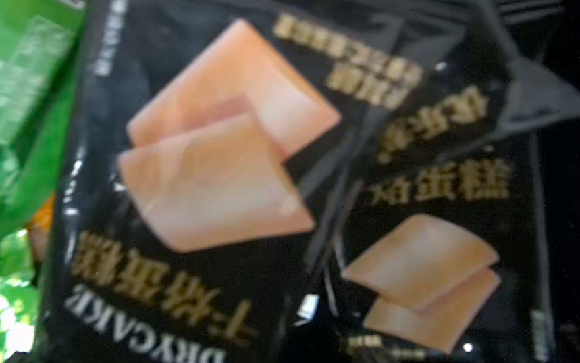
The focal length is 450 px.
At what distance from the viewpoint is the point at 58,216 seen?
78 millimetres

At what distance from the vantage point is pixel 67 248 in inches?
3.09

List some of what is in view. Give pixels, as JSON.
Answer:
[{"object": "black packet", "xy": [192, 177]}]

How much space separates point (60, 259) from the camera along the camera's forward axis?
0.260 feet

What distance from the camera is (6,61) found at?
76 mm

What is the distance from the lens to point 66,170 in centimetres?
7.5

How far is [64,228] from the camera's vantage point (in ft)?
0.255
